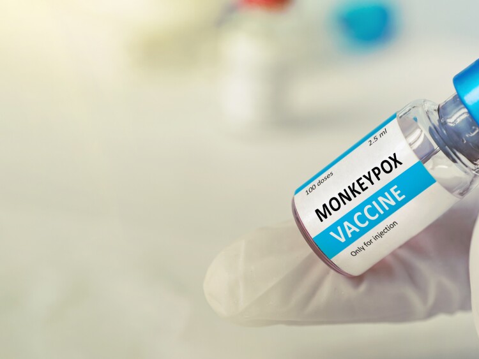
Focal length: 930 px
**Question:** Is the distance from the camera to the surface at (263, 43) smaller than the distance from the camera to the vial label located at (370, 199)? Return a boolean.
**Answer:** False

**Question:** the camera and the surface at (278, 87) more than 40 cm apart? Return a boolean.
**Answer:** False

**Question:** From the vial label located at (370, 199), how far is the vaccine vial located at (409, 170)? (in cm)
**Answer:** About 1.0 cm.

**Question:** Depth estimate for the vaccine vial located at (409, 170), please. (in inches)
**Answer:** The camera is 6.8 in from the vaccine vial located at (409, 170).

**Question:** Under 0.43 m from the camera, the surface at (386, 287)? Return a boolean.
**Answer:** True

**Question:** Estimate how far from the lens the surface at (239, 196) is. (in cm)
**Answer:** 24.2 cm.

